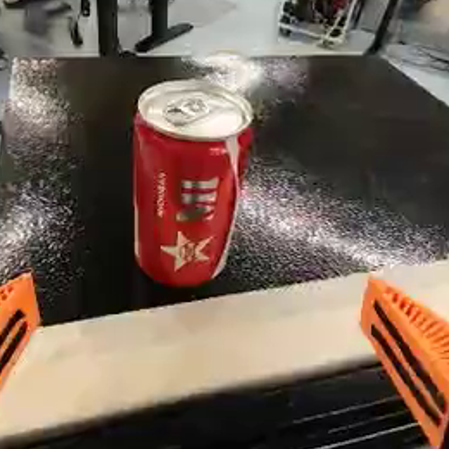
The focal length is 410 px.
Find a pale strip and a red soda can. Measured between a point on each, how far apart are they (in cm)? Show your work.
Pale strip: at (208, 347), depth: about 21.4 cm
Red soda can: at (190, 192), depth: about 20.1 cm
Offset across the image: about 8.1 cm
Depth offset = 21.4 - 20.1 = 1.3 cm
Distance = sqrt(offset across the image^2 + depth offset^2) = sqrt(8.1^2 + 1.3^2) = 8.2 cm
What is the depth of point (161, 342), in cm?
21.4
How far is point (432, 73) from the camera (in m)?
2.770
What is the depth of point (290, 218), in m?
0.299
